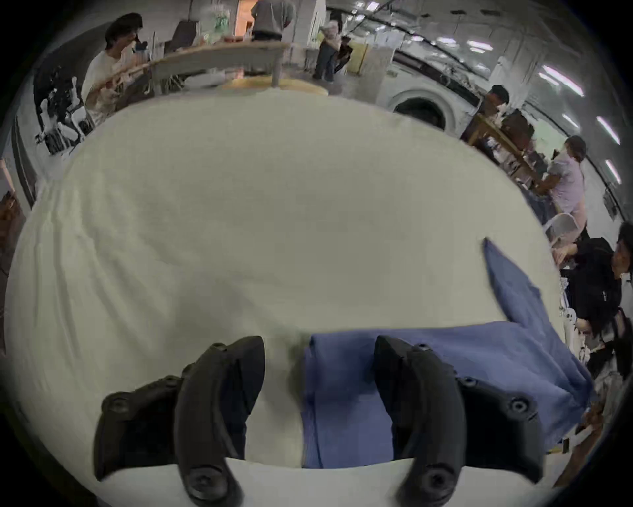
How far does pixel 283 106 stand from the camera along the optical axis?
1.058ft

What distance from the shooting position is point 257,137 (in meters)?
0.23

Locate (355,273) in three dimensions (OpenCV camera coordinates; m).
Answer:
(0.031, 0.016, 0.147)

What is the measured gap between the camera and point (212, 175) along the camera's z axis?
17.6cm

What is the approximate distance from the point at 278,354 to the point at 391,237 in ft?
0.47

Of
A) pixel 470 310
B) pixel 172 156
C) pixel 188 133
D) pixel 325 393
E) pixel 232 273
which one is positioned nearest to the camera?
pixel 325 393

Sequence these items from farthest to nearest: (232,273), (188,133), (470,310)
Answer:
(188,133)
(470,310)
(232,273)

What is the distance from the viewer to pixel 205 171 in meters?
0.18

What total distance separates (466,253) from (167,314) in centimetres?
31.3

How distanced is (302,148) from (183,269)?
0.678 ft

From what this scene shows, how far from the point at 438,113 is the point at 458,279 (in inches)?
42.93

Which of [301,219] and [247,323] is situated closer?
[247,323]

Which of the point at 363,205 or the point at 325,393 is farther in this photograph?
the point at 363,205

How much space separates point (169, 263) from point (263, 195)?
10.5 cm

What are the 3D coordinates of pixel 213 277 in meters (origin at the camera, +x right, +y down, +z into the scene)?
(-0.076, 0.017, 0.123)

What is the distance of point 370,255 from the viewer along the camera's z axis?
0.520 ft

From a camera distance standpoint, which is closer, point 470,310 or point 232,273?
point 232,273

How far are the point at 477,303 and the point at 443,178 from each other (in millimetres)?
240

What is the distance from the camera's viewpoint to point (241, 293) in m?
0.12

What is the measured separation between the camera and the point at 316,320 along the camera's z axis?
0.403 feet

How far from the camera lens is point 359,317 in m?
0.13

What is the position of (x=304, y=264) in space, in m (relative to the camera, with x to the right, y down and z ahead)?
(-0.009, 0.008, 0.143)

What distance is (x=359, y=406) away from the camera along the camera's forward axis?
94 millimetres
